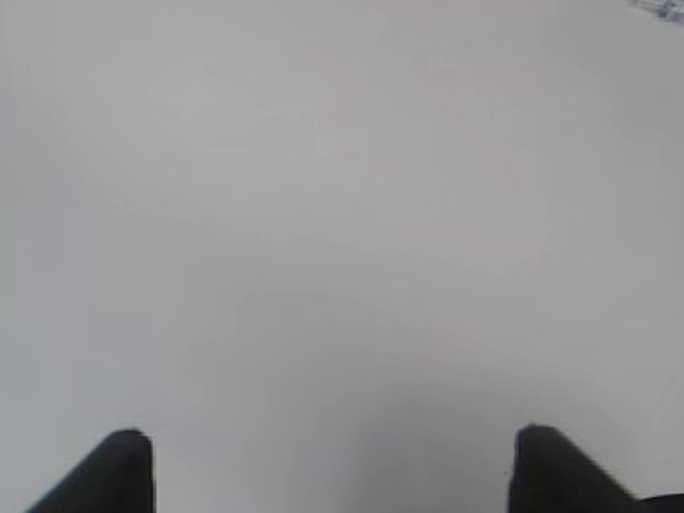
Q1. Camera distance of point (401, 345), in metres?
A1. Around 0.347 m.

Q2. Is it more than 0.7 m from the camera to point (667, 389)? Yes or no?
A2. no

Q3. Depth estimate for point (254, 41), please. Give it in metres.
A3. Roughly 0.337 m from the viewpoint.

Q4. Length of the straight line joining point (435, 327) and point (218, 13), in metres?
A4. Close to 0.150 m.

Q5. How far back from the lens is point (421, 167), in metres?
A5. Looks like 0.342 m.

